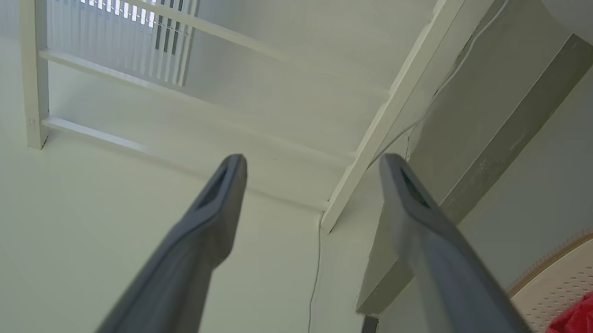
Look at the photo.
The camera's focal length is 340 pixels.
The real-world distance between pixel (x=144, y=57) and pixel (x=43, y=122) is approximately 32.6 centimetres.
The real-world distance between pixel (x=178, y=314) and pixel (x=546, y=272) is approximately 48.8 centimetres.
The real-world distance between pixel (x=74, y=211) and pixel (x=314, y=217) is approximately 67.4 centimetres.
In the depth comparison of pixel (x=546, y=272) and pixel (x=144, y=57), the closer one is pixel (x=546, y=272).
